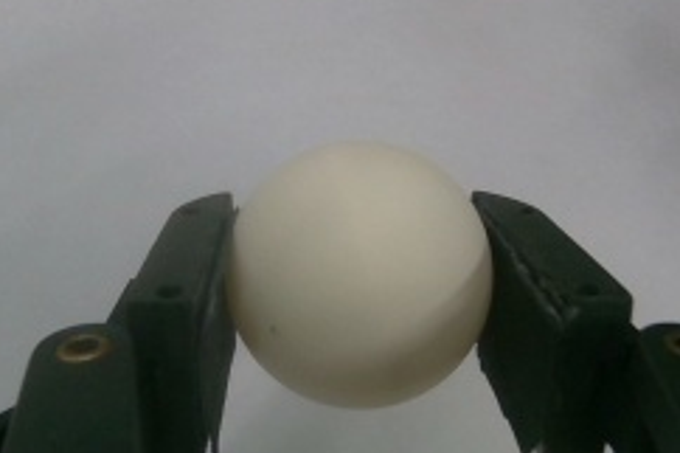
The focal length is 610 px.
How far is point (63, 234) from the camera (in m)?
0.185
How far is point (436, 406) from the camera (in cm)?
18.8
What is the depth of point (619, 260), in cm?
23.8
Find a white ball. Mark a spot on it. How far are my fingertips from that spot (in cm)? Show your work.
Where the fingertips would meet: pixel (344, 246), depth ≈ 11.4 cm
White ball: pixel (361, 251), depth ≈ 7.2 cm
Ahead = object depth - fingertip depth = 7.2 - 11.4 = -4.2 cm
Right of the fingertips ≈ -0.2 cm
Down from the fingertips ≈ -0.2 cm
Straight-line distance = √(ahead² + right² + down²) = √((-4.2)² + (-0.2)² + (-0.2)²) = 4.2 cm
